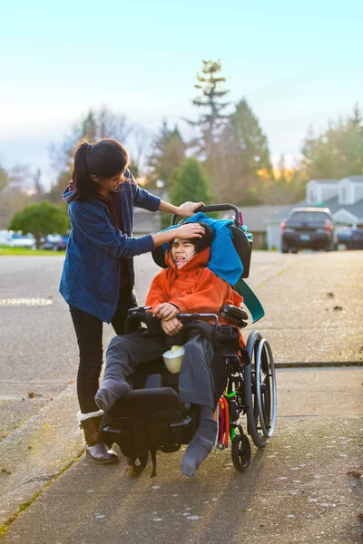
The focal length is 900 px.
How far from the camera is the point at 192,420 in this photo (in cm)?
461

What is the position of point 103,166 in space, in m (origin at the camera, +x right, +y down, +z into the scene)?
(-0.43, -0.59, 5.01)

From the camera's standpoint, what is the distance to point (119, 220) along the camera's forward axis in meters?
5.45

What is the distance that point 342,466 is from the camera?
482 centimetres

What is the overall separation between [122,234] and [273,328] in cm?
464

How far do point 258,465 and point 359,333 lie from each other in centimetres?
458

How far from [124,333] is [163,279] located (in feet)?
1.47

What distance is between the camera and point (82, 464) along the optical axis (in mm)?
5164

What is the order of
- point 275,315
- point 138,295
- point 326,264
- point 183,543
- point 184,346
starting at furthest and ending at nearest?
point 326,264
point 138,295
point 275,315
point 184,346
point 183,543

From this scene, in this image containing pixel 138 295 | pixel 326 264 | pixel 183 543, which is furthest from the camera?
pixel 326 264

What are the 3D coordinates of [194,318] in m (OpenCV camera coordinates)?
(0.07, 0.26, 4.95)

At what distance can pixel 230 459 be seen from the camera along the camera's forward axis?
5.14 m

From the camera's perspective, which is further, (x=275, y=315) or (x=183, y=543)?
(x=275, y=315)

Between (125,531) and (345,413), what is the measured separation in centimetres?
242

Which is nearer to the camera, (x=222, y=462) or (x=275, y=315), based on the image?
(x=222, y=462)

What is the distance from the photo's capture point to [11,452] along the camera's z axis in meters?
5.56

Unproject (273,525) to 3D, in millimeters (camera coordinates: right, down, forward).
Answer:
(410, 1130, 4004)

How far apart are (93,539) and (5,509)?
669 millimetres

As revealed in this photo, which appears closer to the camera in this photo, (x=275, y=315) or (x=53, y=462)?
(x=53, y=462)

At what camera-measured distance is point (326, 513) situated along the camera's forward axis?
13.5 ft

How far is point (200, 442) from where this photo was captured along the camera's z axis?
4.57 m

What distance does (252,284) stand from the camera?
14.3m

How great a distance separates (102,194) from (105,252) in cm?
34
